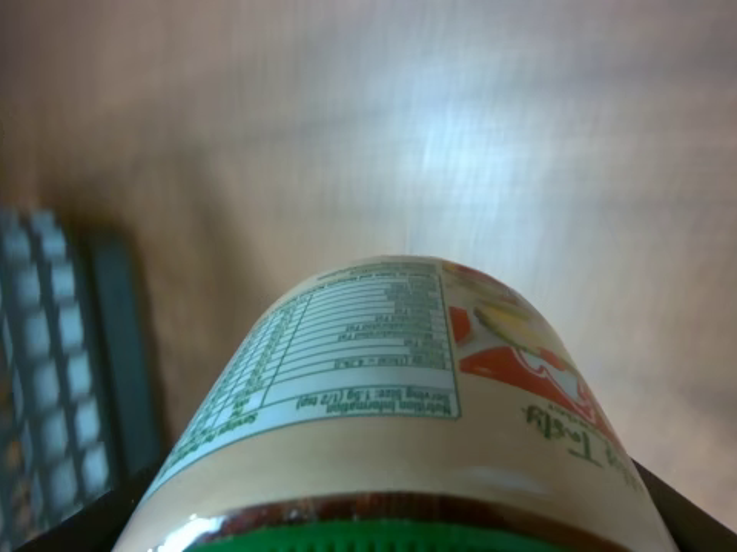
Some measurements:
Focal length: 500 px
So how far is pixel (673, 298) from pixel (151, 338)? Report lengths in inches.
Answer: 14.4 in
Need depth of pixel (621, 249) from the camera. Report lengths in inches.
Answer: 6.5 in
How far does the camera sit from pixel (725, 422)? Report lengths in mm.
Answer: 150 mm
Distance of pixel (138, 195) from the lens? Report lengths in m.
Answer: 0.383 m
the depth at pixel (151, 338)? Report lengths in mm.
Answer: 401 mm
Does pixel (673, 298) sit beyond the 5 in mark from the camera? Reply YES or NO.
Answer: YES
